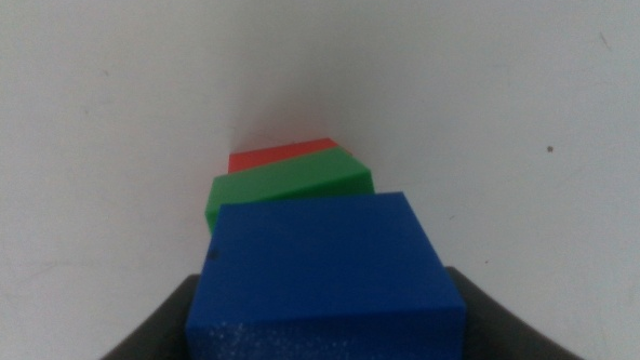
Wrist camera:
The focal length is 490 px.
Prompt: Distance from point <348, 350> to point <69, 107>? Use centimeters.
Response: Roughly 17.7 centimeters.

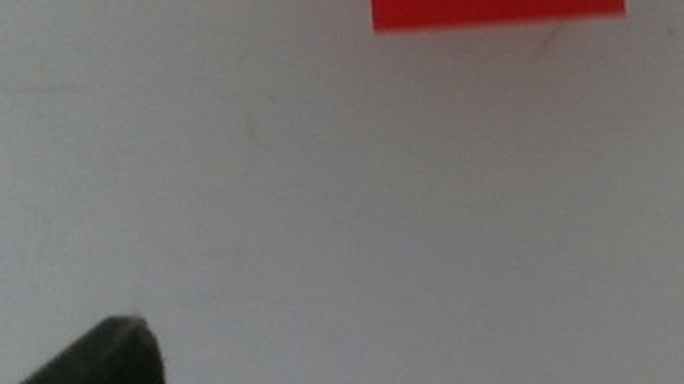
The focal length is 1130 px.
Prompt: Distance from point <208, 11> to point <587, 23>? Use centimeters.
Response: Roughly 8.8 centimeters.

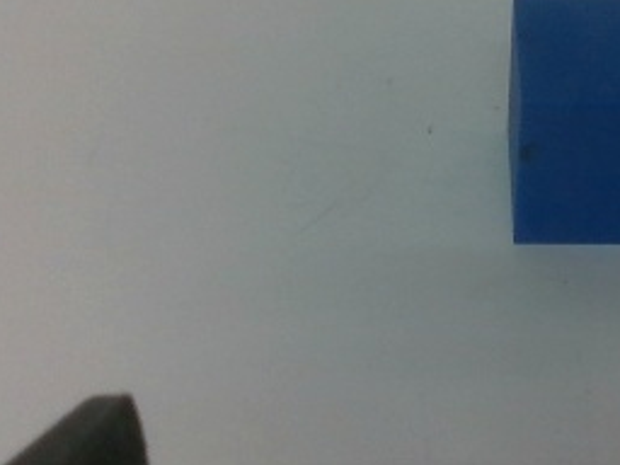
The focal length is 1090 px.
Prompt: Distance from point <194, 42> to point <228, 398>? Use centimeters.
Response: Roughly 14.8 centimeters.

